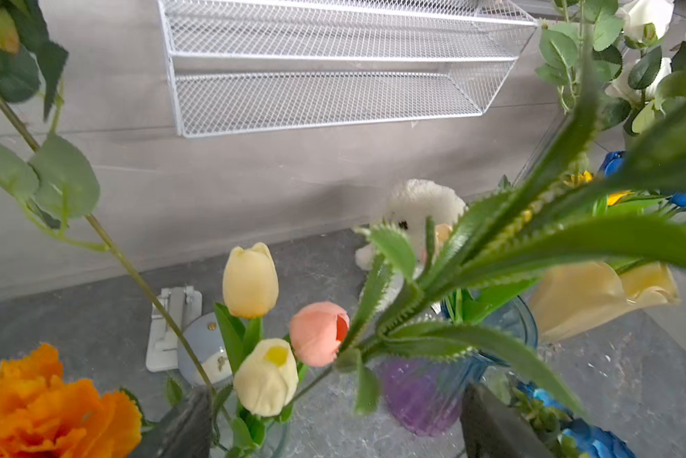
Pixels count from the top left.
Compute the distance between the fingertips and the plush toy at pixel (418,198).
402 mm
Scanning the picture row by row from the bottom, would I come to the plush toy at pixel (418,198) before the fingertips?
no
